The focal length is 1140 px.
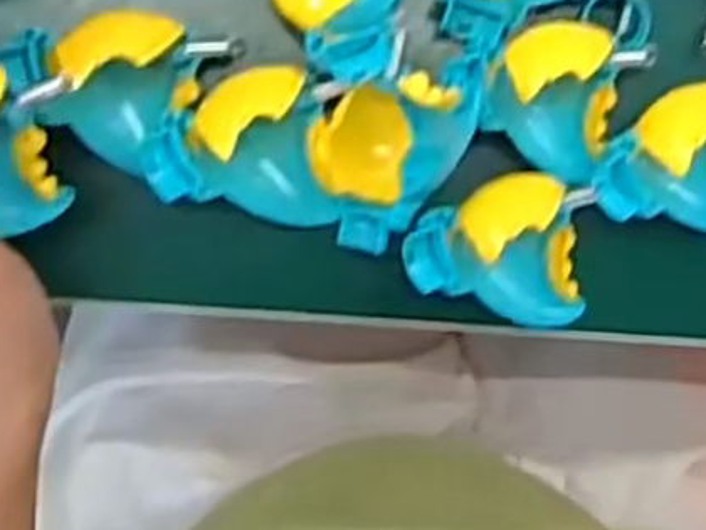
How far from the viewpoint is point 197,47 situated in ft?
1.365

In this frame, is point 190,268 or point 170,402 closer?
point 190,268

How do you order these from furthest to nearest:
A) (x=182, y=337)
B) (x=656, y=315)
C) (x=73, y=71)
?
(x=182, y=337) > (x=656, y=315) > (x=73, y=71)

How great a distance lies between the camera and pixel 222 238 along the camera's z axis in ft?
1.525

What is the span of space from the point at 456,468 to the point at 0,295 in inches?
7.88

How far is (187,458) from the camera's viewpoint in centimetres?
59.3

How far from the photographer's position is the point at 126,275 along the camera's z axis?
466mm

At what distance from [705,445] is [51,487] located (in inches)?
13.89

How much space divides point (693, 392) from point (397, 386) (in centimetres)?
16.5

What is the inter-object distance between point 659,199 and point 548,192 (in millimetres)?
43

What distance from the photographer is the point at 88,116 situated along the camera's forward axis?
410mm

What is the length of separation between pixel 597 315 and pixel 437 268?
0.230 ft

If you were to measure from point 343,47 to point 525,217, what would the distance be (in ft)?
0.288

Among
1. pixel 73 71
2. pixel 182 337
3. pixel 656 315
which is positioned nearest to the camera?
pixel 73 71

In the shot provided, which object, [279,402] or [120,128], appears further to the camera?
[279,402]

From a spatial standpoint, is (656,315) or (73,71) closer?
(73,71)

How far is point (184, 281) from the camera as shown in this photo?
18.68 inches

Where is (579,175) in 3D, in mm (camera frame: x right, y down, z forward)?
(85, -34, 425)

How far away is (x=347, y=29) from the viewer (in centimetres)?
40.9

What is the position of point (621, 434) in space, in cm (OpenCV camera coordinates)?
(14.9, 9.5, 62.3)

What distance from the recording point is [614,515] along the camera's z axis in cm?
59.1

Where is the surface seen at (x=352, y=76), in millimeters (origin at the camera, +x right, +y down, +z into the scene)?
(0, -67, 408)

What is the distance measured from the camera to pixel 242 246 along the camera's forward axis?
46.9cm
